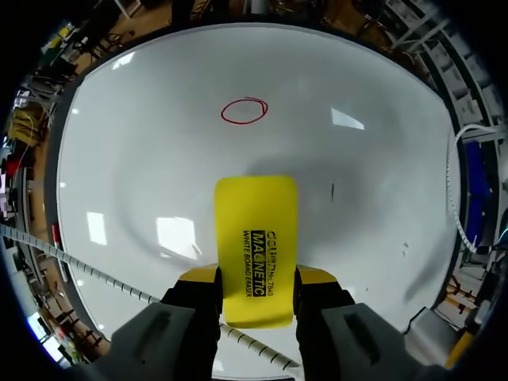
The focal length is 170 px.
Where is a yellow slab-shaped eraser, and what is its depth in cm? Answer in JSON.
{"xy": [256, 206], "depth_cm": 8.9}
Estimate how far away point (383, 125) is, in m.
0.153
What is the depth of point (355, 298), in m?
0.157
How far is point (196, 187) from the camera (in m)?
0.147
